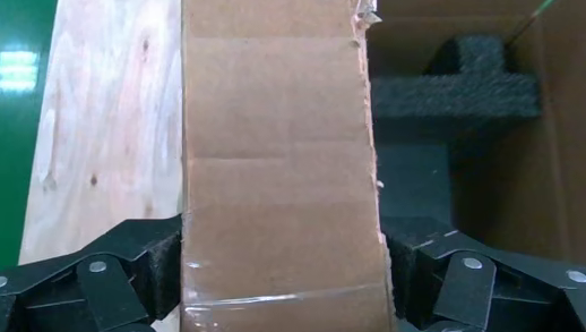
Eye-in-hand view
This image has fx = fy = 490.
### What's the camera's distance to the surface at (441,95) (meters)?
That's 0.462 m.

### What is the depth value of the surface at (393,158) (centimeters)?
Looks like 55.4 cm.

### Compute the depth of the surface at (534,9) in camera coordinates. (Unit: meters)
It's about 0.449 m away.

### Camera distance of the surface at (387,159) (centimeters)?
The depth is 55.6 cm.

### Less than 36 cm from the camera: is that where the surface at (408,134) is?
no

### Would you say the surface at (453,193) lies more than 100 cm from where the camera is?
no

